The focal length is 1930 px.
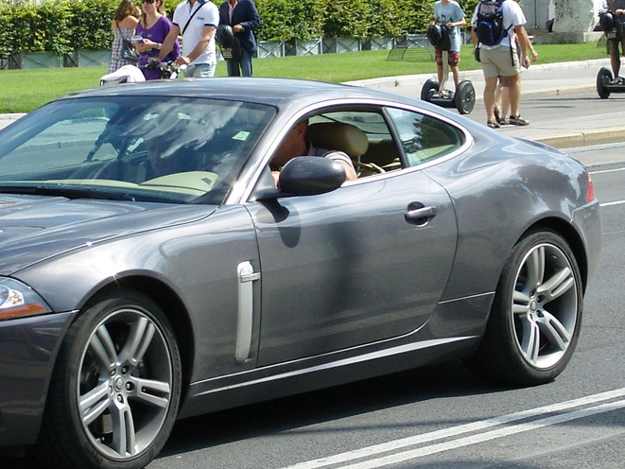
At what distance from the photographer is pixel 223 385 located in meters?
7.26

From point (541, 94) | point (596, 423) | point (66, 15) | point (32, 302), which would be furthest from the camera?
point (66, 15)

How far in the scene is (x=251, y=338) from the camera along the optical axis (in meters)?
7.31

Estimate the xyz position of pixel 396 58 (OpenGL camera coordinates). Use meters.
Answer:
(1.65, 3.47, -38.38)

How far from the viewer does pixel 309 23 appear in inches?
1828

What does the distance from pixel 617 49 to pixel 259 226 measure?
1006 inches

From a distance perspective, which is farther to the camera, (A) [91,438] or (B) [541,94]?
(B) [541,94]

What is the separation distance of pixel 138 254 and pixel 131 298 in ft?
0.51

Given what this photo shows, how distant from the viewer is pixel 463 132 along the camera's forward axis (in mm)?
8720

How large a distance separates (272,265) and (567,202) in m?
2.02

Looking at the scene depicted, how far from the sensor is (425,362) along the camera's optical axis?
27.2ft

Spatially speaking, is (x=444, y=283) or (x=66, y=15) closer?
(x=444, y=283)

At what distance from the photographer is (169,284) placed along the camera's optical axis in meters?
6.91

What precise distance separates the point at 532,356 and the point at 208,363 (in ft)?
6.79

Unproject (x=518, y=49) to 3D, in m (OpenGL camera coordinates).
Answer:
(2.69, 2.42, -25.60)

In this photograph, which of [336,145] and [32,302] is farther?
[336,145]

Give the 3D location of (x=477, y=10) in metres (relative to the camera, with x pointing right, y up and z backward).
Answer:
(2.04, 2.78, -24.33)

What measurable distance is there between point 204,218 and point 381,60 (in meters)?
32.6

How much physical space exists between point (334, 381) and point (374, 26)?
1601 inches

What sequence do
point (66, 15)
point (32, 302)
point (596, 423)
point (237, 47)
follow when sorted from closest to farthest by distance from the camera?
point (32, 302), point (596, 423), point (237, 47), point (66, 15)

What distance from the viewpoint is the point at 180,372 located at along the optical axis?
7078 millimetres

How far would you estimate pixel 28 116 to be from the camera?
831 centimetres

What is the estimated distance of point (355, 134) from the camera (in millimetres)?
8280
